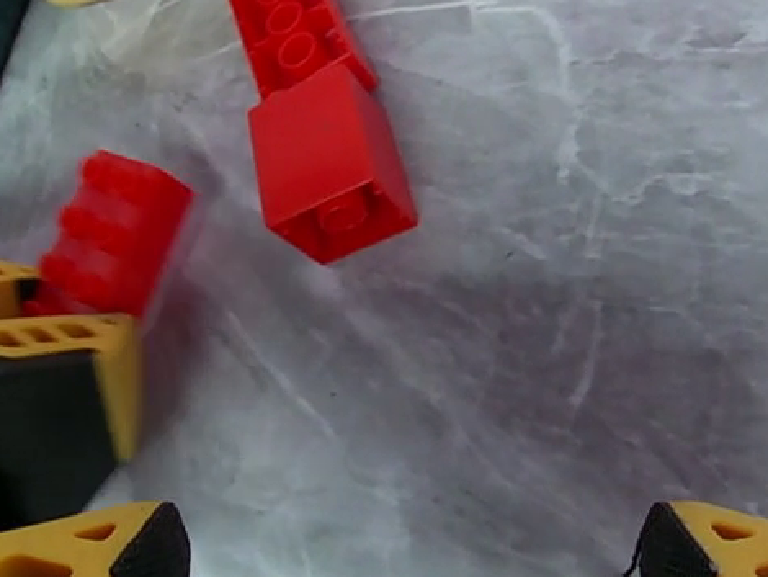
### If a detector's box slid from the red lego at 118,224 onto the red smooth-sided plastic brick at 296,35 by mistake, did it slide right or left?
[A] right [B] left
A

### If the red lego at 118,224 were turned to face toward the red smooth-sided plastic brick at 296,35, which way would it face in the image, left or right?
[A] left [B] right
B

### If the photo were flipped upside down, which of the red lego at 118,224 or the red smooth-sided plastic brick at 296,35 would end up nearer the top edge?
[A] the red lego [B] the red smooth-sided plastic brick
A

### If you crop this photo from the bottom edge upward, is the red lego at 118,224 the last of the two to be cut away, compared with the red smooth-sided plastic brick at 296,35?
[A] no [B] yes
A

